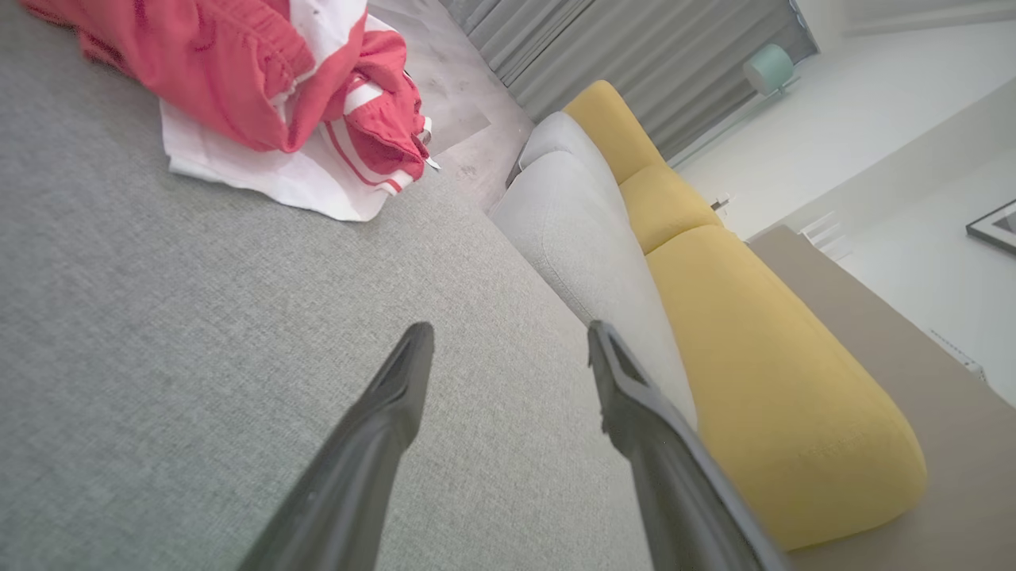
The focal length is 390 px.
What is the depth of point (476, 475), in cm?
20.0
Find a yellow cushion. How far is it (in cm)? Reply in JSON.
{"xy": [806, 433], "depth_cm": 72.4}
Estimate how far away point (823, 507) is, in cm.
73.6
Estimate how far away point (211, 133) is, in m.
0.18
